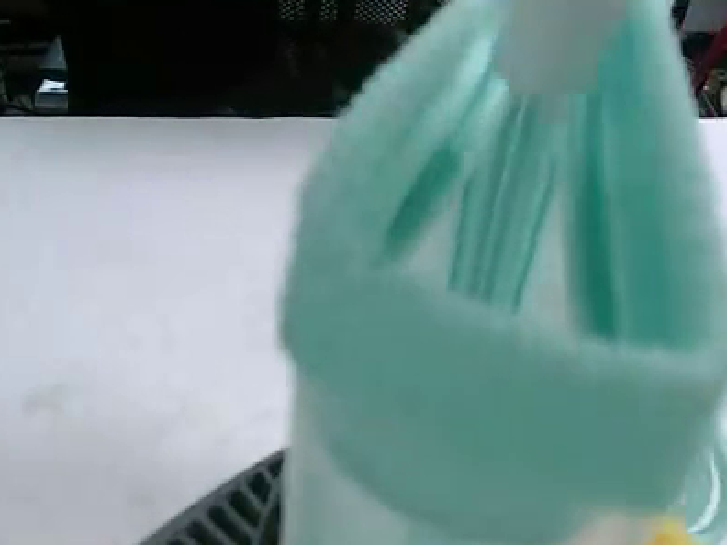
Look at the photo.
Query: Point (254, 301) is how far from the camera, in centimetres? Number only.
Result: 37.6
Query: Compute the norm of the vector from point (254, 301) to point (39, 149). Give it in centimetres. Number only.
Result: 17.5
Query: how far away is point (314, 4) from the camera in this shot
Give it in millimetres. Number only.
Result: 691
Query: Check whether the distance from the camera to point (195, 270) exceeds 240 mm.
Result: Yes.
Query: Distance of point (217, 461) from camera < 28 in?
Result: Yes.
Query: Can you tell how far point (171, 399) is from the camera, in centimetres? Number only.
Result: 33.0
